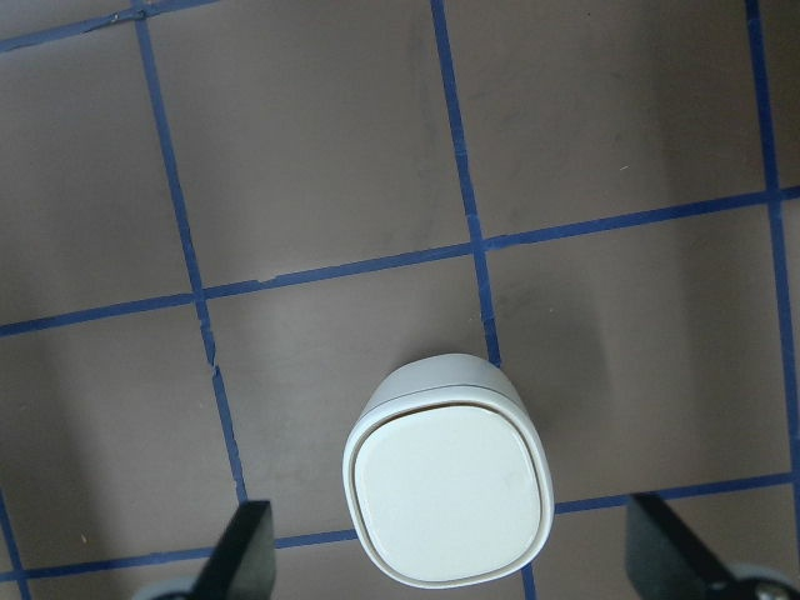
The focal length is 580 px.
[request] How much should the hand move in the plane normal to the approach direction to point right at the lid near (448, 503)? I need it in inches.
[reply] It's 0.6 inches right and 3.5 inches down.
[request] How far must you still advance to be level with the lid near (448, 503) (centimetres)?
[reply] That'd be 19.7 centimetres.
